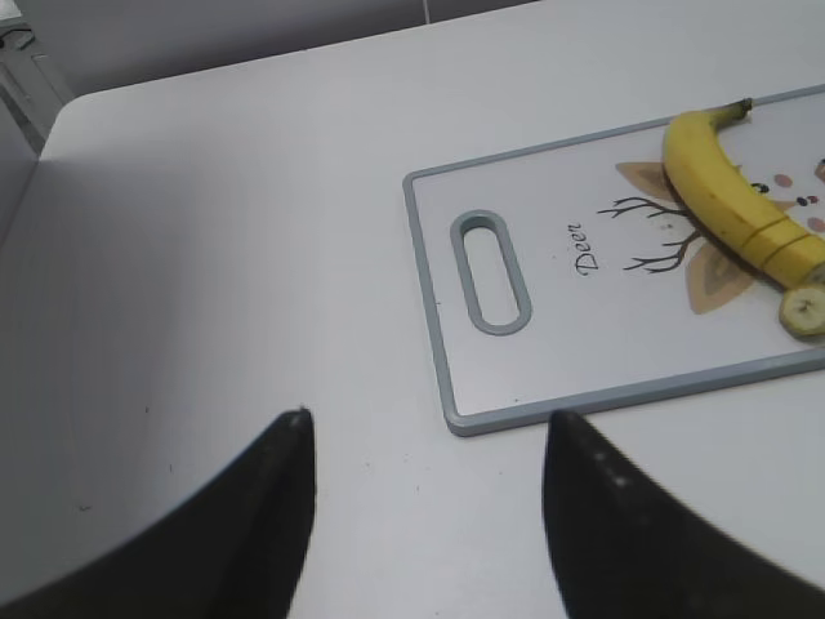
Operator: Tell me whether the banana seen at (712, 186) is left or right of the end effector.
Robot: right
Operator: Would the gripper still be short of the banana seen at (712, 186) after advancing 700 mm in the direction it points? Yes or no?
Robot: no
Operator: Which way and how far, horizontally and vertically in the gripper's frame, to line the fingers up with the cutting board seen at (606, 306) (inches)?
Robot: right: 4.5 in and down: 3.0 in
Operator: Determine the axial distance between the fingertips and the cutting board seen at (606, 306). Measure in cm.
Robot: 25.6 cm
